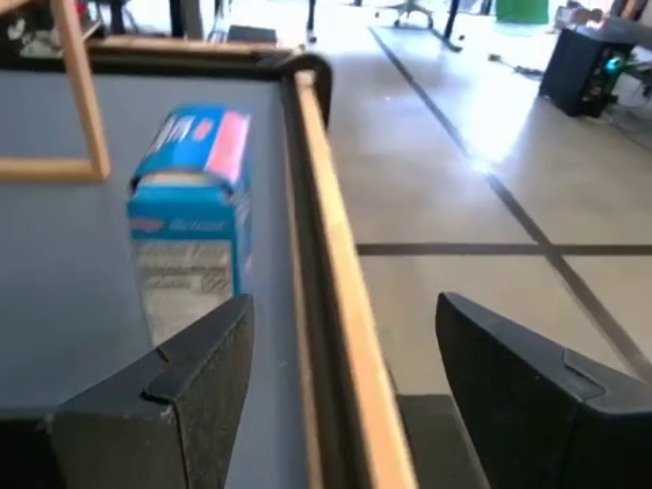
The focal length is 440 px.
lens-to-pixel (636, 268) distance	1.8 meters.
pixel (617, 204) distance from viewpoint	2.2 meters.
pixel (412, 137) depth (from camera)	2.6 meters.
